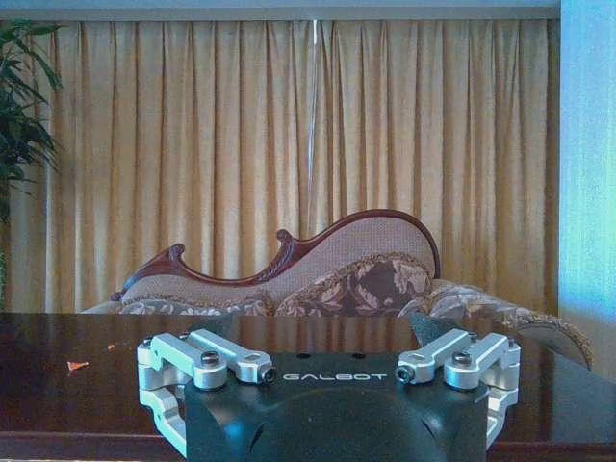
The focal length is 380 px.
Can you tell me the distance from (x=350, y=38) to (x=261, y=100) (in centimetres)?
71.9

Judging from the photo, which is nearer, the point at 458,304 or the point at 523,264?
the point at 458,304

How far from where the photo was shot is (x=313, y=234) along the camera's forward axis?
243.5cm

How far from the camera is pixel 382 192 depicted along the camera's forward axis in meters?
2.489

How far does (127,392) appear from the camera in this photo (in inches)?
17.33

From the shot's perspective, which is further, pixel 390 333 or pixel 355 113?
pixel 355 113

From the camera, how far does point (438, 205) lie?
96.96 inches

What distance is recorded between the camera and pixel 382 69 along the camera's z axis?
2.476 metres

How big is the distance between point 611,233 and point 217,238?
2.117m

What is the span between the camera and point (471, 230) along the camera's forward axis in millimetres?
2499

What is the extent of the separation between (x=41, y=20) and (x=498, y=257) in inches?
129.62

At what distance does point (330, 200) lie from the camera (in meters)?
2.460

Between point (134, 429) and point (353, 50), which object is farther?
point (353, 50)

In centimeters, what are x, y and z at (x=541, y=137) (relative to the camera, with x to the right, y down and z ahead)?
(154.6, -63.1, 242.3)

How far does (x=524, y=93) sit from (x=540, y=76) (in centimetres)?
14.2

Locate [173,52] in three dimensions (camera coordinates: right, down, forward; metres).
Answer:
(-0.853, -1.198, 2.462)

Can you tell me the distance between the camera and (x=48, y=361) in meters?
0.531

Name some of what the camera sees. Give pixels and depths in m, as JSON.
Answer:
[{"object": "orange scrap", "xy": [76, 364], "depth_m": 0.519}]
